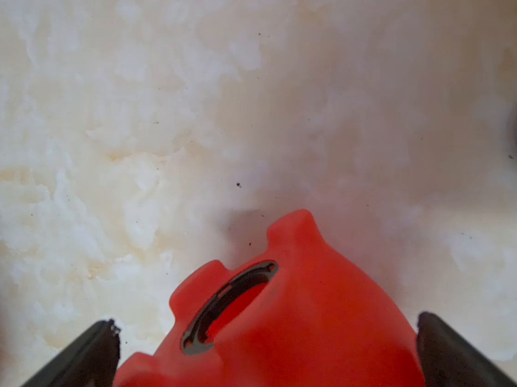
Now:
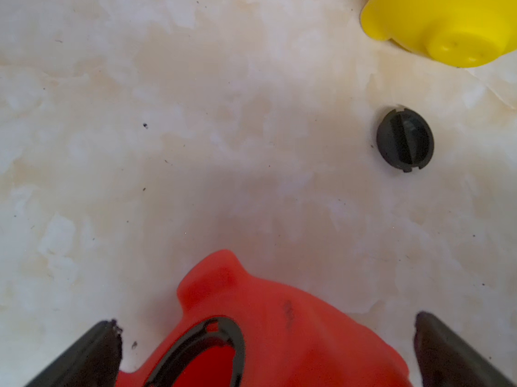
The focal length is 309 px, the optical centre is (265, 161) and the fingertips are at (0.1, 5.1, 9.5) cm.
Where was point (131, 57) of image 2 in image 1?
[213, 119]
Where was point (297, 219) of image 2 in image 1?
[408, 260]
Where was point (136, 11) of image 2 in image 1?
[206, 69]
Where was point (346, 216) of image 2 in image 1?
[474, 253]
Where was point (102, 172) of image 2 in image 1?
[214, 233]
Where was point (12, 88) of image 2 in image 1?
[138, 174]
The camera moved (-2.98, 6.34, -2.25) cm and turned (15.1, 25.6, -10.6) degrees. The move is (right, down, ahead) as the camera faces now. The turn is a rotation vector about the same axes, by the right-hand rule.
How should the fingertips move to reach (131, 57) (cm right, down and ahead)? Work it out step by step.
Same point in image 1: (213, 119)
Lens distortion: small
Corrected for the turn = (213, 119) rotated by (-15.1, -25.6, 10.6) degrees = (51, 176)
Shift in y = 176 - 57 = 119 px
Pixels from centre = 176 - 161 = 15 px
Depth = (focal length × move down - pixels from centre × move ahead) / shift = (309 × 6.34 - 15 × (-2.25)) / 119 = (1959.06 - (-33.75)) / 119 = 1992.81 / 119 = 16.7 cm
Right of the camera ≈ -7.2 cm
Down from the camera ≈ -5.2 cm
From the fingertips = (right, down, depth) - fingertips = (-7.2, -5.2, 16.7) - (0.1, 5.1, 9.5) = (-7.3, -10.3, 7.2) cm
Between the fingers? no
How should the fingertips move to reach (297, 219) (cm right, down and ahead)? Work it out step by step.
Same point in image 1: (408, 260)
Lens distortion: small
Corrected for the turn = (408, 260) rotated by (-15.1, -25.6, 10.6) degrees = (240, 361)
Shift in y = 361 - 219 = 142 px
Pixels from centre = 361 - 161 = 200 px
Depth = (focal length × move down - pixels from centre × move ahead) / shift = (309 × 6.34 - 200 × (-2.25)) / 142 = (1959.06 - (-450)) / 142 = 2409.06 / 142 = 17.0 cm
Right of the camera ≈ 1.8 cm
Down from the camera ≈ 3.0 cm
From the fingertips = (right, down, depth) - fingertips = (1.8, 3.0, 17.0) - (0.1, 5.1, 9.5) = (1.7, -2.1, 7.5) cm
Between the fingers? no
